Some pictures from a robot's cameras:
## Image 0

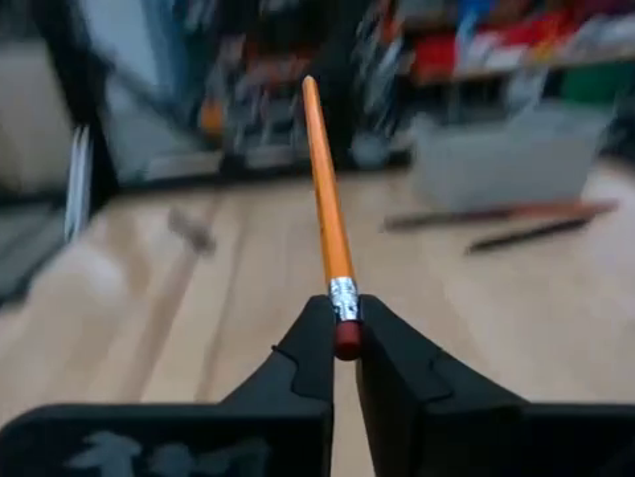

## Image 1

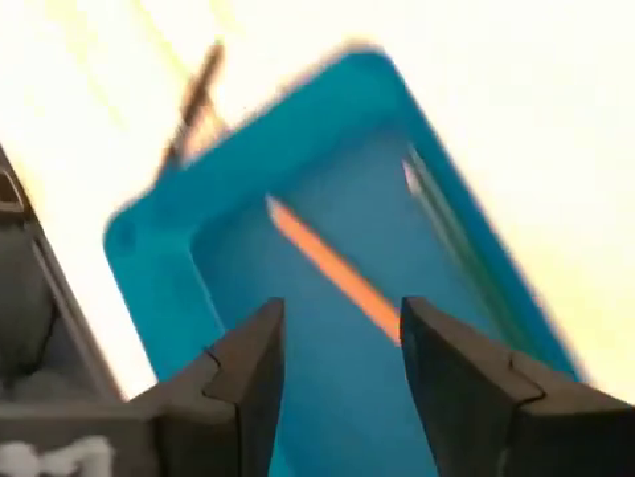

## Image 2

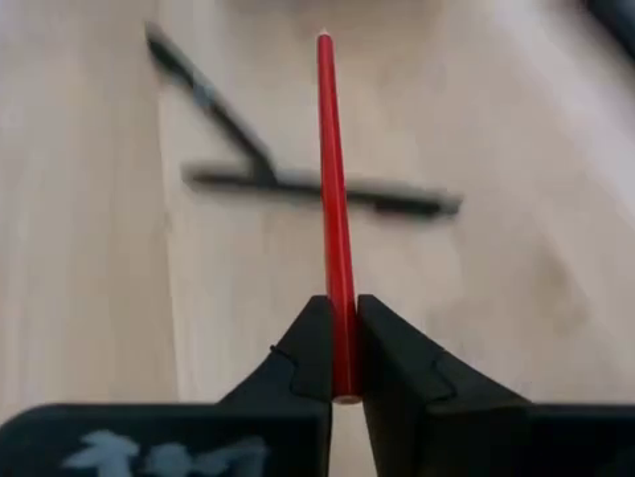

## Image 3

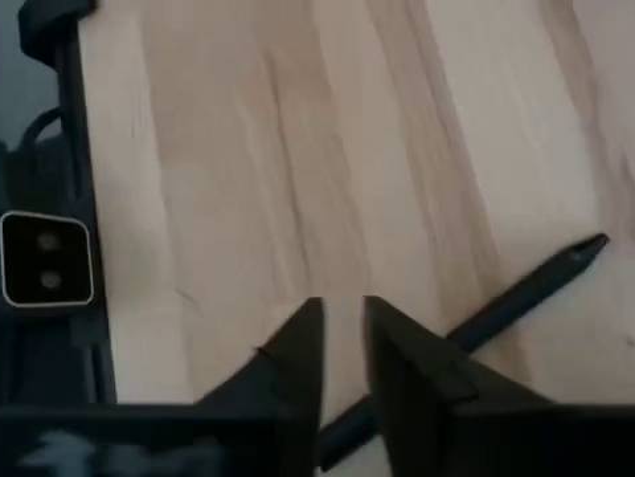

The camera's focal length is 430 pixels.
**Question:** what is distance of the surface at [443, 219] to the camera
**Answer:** 16.3cm

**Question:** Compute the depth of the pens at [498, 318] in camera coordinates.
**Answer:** 15.1cm

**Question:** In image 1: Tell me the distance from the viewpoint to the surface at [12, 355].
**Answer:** 51.1cm

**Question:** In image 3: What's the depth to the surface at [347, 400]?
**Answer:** 16.8cm

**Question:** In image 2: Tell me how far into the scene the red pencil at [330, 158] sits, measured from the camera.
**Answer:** 13.6cm

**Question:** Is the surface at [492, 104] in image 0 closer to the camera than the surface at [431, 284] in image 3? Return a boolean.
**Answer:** False

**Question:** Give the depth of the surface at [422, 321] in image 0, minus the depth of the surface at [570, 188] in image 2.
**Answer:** 9.9cm

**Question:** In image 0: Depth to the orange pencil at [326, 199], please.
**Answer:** 14.2cm

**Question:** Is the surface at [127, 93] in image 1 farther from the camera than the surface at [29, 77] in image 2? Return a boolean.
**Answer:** True

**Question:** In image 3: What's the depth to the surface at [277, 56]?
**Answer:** 19.5cm

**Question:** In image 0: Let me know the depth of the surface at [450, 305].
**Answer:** 35.0cm

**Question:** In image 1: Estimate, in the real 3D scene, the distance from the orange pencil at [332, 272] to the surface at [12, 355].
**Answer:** 47.7cm

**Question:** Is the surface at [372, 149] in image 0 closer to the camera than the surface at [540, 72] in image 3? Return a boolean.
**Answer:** False

